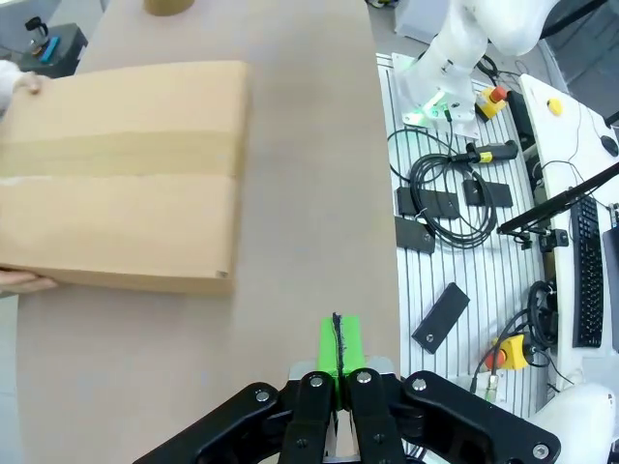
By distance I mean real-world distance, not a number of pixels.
est. distance the spot at (587,103) to the spot at (494,242)	251.1 cm
est. distance the spot at (218,215) to the spot at (450,30)	63.8 cm
est. distance the spot at (279,46) to the spot at (488,321)	73.6 cm
shallower of the spot at (218,215) and the spot at (279,46)	the spot at (218,215)
range to the spot at (494,242)	76.3 cm
